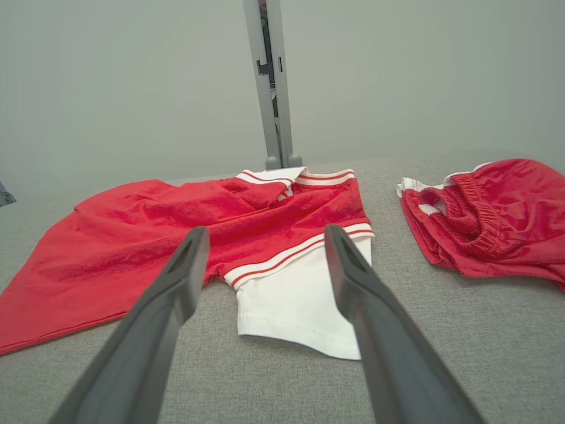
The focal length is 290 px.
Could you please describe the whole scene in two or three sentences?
Red fabric items with white trim lie on a grey surface, with a larger spread-out one across the left and centre and a crumpled one on the right. A metallic upright post stands behind them against a plain, pale grey backdrop. Two dark gripper fingers reach in from the bottom of the view.

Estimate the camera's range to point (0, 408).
~21.2 cm.

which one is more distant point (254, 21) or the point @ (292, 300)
Point (254, 21).

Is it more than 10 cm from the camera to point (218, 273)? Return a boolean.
True

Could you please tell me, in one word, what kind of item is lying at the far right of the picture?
Clothing

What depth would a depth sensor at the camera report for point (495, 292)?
~25.9 cm.

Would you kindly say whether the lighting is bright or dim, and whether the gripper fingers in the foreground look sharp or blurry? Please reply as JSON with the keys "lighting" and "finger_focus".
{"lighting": "bright", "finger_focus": "blurry"}

